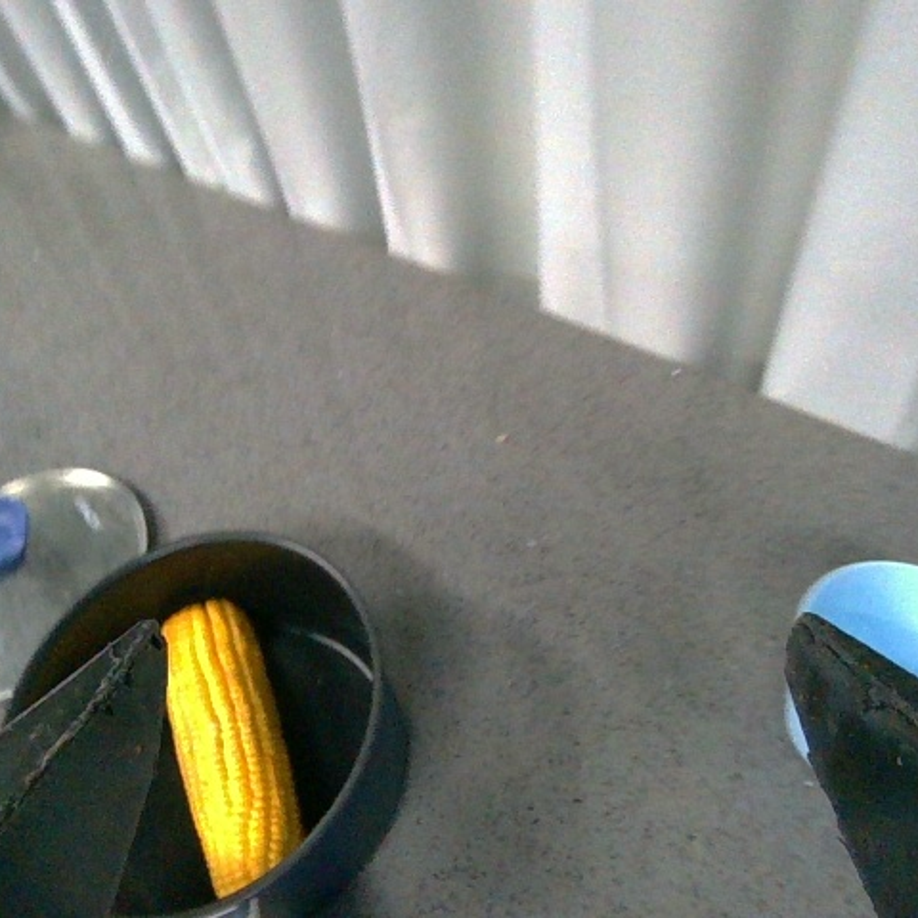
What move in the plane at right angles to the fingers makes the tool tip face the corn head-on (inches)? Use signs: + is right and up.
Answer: -3.5, -8.1
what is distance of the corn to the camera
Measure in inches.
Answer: 13.3
